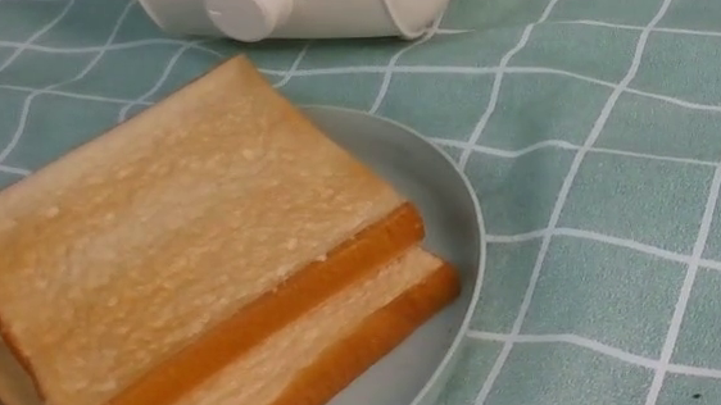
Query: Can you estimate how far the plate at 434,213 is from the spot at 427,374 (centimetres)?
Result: approx 6.5 cm
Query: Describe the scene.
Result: Slices of bread with brown crusts are stacked on a round grey plate. The plate rests on a green cloth with a grid of white lines. Part of a white object with a round knob-like piece is visible at the top edge.
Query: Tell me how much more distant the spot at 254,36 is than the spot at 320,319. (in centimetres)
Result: Around 10.2 cm, I think.
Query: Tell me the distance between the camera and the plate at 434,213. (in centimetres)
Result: Approximately 38.9 cm.
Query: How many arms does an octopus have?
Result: An octopus has eight arms.
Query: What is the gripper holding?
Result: No gripper is visible in the photo, so it can't be seen holding or touching anything.
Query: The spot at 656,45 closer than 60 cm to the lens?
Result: yes
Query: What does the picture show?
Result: The picture shows sliced bread on a grey plate, set on a green and white checked cloth, with part of a white object behind it.
